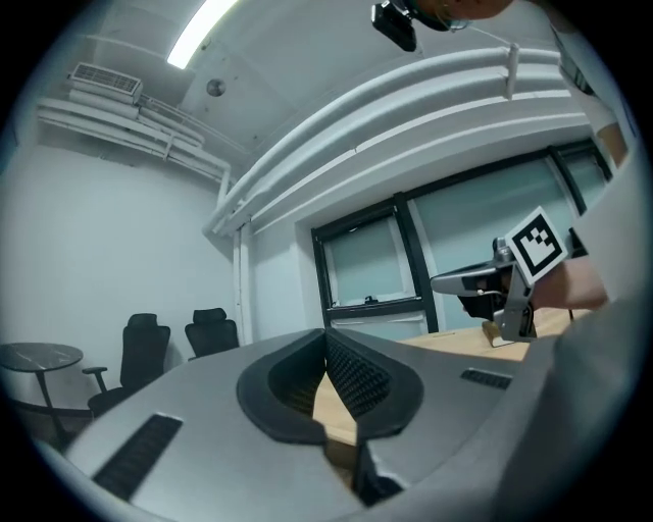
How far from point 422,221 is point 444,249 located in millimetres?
281

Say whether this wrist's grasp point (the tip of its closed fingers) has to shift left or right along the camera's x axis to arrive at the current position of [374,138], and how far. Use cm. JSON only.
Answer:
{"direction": "right", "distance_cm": 34.2}

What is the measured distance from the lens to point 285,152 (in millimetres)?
872

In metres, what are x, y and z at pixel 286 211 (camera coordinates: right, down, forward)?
(-0.419, -0.506, 1.577)

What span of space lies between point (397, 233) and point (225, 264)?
1967mm

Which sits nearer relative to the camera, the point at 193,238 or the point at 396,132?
the point at 396,132

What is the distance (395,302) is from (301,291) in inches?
30.50

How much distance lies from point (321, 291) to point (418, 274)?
0.877 metres

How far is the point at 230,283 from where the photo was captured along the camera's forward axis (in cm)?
173.0

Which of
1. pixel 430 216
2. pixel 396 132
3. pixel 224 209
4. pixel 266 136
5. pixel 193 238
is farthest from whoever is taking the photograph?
pixel 266 136

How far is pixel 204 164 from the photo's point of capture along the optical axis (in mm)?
1430

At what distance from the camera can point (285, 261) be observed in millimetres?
1446

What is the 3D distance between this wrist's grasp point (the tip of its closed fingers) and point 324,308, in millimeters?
1402

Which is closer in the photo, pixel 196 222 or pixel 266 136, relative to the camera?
pixel 196 222

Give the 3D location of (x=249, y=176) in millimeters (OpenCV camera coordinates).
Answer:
(-576, -623, 1019)

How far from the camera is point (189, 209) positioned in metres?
1.478

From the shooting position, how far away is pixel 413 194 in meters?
1.131

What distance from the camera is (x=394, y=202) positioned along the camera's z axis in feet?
3.948

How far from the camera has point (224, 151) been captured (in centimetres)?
169.8

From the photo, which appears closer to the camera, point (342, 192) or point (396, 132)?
point (396, 132)

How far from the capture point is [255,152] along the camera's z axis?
1.924 meters

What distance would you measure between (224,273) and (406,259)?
1.992 m

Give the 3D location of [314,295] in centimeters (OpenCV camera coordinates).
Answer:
(-10.1, 34.1, 141.6)

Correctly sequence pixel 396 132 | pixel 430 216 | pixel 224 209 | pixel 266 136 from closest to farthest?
pixel 396 132
pixel 430 216
pixel 224 209
pixel 266 136

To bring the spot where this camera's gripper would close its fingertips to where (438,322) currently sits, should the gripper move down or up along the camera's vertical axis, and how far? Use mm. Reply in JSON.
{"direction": "down", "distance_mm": 437}

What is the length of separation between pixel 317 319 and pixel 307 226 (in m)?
0.930

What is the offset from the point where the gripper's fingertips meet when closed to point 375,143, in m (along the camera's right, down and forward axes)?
(0.348, -0.871, 0.799)
